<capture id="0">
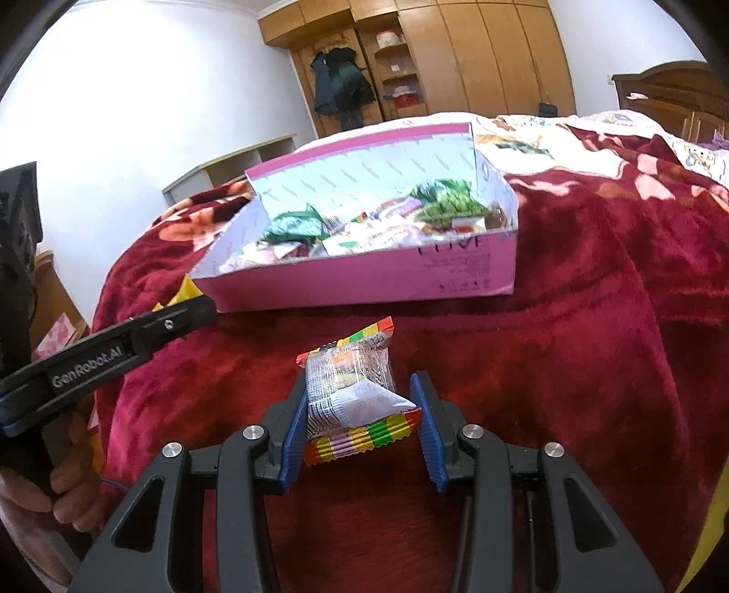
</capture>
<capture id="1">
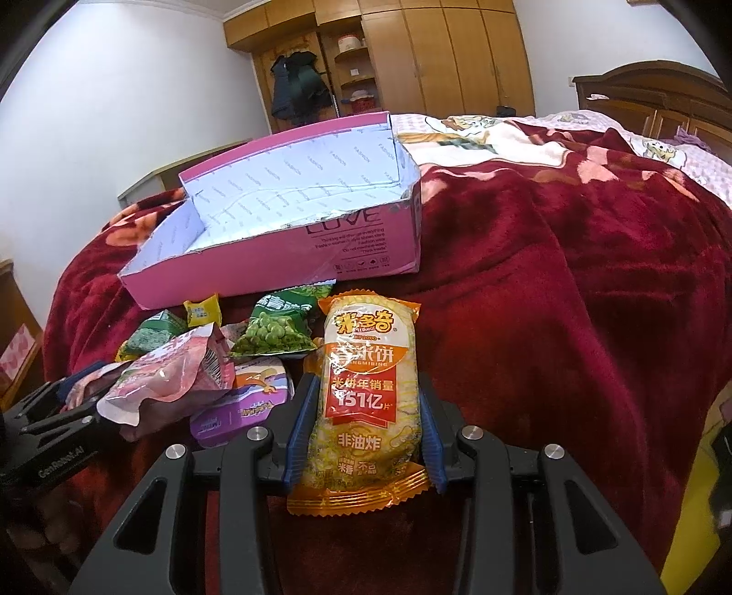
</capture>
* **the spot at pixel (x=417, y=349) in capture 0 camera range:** 17.4 cm
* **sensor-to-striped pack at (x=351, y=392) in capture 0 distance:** 10.2 cm
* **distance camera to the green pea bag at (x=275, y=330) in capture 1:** 14.3 cm
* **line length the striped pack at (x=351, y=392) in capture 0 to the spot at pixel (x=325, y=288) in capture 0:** 10.8 cm
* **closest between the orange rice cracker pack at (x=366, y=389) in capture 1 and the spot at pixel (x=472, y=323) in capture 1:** the orange rice cracker pack at (x=366, y=389) in capture 1
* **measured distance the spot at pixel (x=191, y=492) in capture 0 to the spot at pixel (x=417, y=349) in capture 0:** 14.7 cm
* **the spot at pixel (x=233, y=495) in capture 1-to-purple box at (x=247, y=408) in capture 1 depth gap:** 6.8 cm
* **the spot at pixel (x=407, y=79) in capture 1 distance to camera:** 205.6 cm
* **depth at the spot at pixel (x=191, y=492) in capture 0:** 5.5 cm
